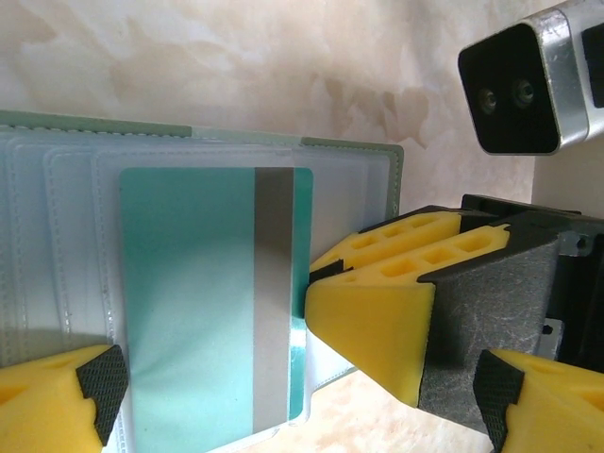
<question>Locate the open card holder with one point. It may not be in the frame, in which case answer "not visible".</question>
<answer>(349, 179)</answer>
